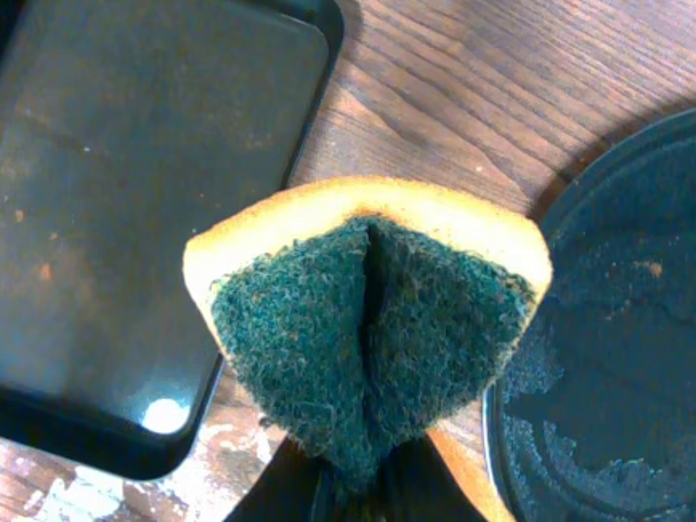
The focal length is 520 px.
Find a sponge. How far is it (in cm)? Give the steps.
Pixel: (371, 281)
Opposite edges: (290, 191), (469, 399)
Size in pixels = √((469 − 290)² + (399 − 191)²) = 274 px
Real size ≈ 3.7 cm
Depth = focal length × real size ÷ size in pixels = 520 × 3.7 ÷ 274 = 7.0 cm
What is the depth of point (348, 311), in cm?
7.0
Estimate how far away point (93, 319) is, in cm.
29.2
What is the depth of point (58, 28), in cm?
29.5
